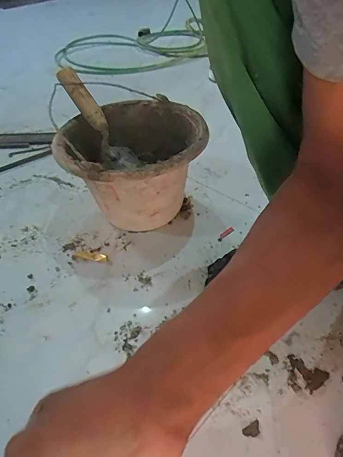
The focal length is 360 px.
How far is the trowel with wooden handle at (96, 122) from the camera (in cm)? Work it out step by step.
Edge pixels: (58, 70), (130, 168)
True size ≈ 22.4 cm
Apparent size = √((130 − 58)² + (168 − 70)²) = 122 px
Distance from the camera = focal length × true size / apparent size = 360 × 22.4 / 122 = 66.1 cm
